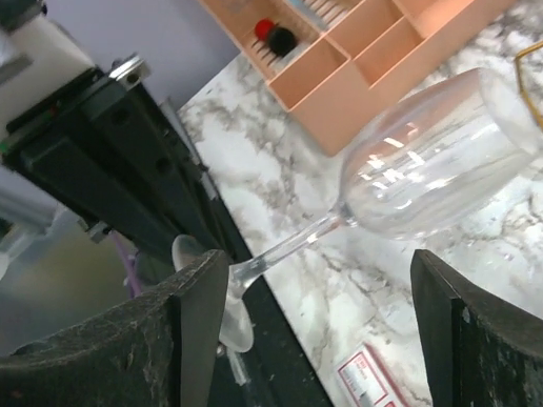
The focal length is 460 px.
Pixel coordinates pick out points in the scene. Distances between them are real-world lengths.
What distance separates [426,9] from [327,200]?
25.1cm

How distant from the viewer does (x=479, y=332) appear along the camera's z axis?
0.077 m

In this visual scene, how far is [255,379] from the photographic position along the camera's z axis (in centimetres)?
44.4

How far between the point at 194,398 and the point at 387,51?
1.471 feet

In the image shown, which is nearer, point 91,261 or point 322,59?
point 322,59

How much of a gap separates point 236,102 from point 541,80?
42.2 cm

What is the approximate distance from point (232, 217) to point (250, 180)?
53 mm

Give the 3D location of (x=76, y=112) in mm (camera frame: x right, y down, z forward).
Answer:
(-86, -41, 217)

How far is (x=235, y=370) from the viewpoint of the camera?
0.460 meters

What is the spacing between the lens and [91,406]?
0.072m

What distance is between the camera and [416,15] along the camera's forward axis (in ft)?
1.665

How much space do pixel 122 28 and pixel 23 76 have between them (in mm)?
561

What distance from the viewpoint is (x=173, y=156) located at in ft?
0.802

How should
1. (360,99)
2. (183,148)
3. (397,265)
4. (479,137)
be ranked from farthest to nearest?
(360,99)
(397,265)
(183,148)
(479,137)

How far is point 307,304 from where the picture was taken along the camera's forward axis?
44.9cm

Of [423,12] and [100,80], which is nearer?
[100,80]

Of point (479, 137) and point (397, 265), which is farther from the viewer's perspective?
point (397, 265)

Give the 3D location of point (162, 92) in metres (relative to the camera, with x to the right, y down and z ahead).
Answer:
(-0.180, -0.188, 0.803)

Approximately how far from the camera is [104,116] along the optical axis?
0.710ft

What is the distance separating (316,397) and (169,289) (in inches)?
12.95

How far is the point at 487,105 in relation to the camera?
20.3 cm

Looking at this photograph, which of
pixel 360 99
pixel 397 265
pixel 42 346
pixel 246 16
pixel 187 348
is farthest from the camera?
pixel 246 16

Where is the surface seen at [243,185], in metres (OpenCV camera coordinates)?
(-0.033, -0.023, 0.590)
